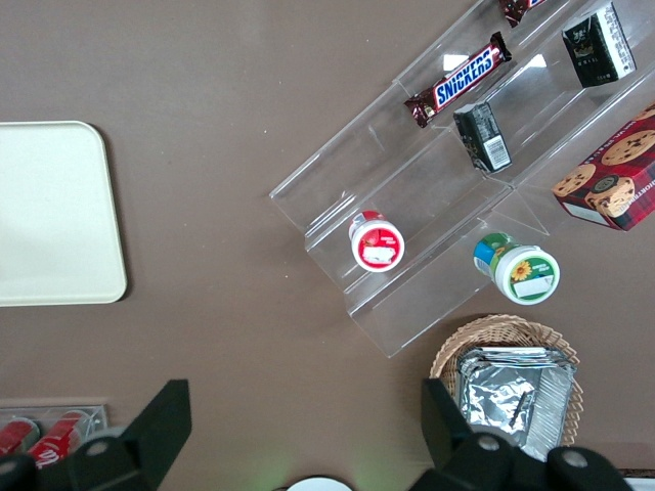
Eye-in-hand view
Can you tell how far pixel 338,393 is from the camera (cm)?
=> 64.5
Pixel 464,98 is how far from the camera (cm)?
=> 50.8
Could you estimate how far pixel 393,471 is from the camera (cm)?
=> 68.6
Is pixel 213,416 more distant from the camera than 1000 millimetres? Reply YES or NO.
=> NO.
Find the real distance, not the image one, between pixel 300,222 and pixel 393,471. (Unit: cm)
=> 45.3
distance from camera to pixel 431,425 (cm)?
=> 12.7
